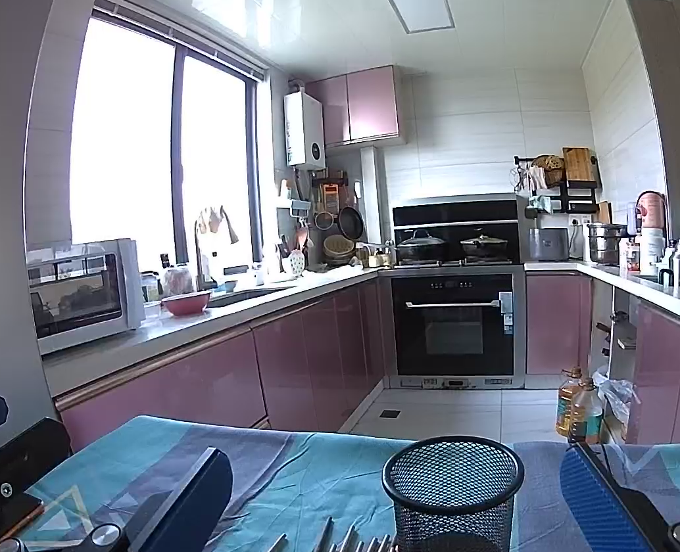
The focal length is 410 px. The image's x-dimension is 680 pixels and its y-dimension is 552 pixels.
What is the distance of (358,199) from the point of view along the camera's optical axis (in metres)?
3.006

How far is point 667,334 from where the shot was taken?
0.802m

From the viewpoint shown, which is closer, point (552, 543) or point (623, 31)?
point (552, 543)

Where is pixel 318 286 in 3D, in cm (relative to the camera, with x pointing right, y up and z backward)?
(-9.1, -4.2, -171.9)

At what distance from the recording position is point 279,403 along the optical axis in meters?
1.364

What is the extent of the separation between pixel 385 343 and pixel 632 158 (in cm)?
185.6

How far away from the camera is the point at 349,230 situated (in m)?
2.969

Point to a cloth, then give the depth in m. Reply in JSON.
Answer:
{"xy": [325, 463], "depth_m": 0.396}

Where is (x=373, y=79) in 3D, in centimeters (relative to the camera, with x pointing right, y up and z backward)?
(19.0, 141.1, -262.9)

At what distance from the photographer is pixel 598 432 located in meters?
1.382

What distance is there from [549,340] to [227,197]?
2063 millimetres

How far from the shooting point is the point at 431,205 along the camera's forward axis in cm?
275.7

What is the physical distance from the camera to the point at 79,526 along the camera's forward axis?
284mm

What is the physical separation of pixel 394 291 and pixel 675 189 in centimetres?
169.3

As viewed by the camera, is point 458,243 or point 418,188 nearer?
point 458,243

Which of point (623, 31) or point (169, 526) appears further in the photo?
point (623, 31)

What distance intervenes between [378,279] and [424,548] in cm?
232.5

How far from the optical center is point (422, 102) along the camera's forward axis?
280.4 centimetres
